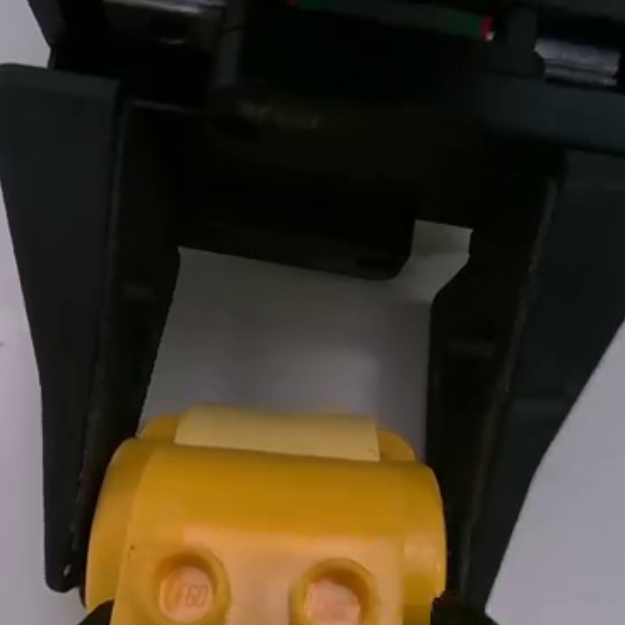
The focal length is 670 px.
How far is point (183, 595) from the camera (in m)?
0.082
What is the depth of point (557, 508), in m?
0.138
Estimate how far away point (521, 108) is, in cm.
9.3
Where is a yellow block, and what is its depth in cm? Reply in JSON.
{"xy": [272, 578], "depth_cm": 8.2}
